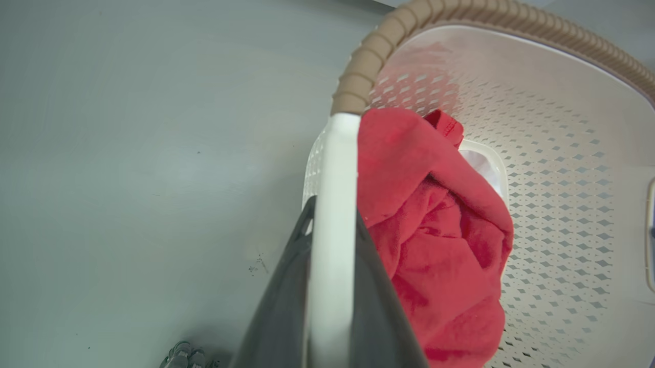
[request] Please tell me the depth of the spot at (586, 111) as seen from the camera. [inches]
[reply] ~7.2 in
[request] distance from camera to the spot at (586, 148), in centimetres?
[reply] ~21.3 cm
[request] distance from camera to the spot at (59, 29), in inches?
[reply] ~10.6 in
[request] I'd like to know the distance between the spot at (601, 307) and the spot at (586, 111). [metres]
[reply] ~0.180 m
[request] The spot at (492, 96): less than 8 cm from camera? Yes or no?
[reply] no
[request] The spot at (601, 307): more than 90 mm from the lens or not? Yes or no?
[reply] yes
